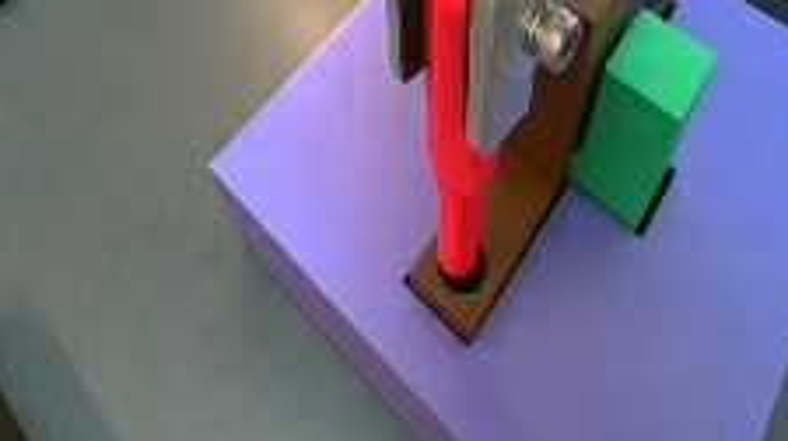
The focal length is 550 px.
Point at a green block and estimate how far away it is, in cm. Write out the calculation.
Location: (649, 85)
Opposite edges: (599, 101), (679, 136)
Apparent span = √((679 - 599)² + (136 - 101)²) = 87 px
Physical span ≈ 3.0 cm
Distance from the camera = focal length · physical span / apparent span = 550 · 3.0 / 87 = 19.0 cm
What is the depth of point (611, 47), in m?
0.202
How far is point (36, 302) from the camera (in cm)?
27.9
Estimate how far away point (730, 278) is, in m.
0.221
